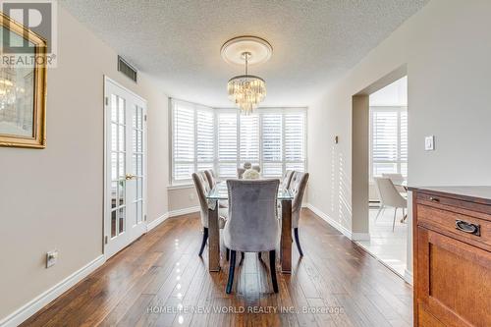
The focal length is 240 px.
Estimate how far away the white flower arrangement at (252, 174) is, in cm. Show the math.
Opposite edges: (242, 174), (260, 174)
Physical size ≈ 22.7 cm
Apparent size = 260 - 242 = 18 px
Depth = focal length * physical size / apparent size = 240 * 22.7 / 18 = 302.7 cm
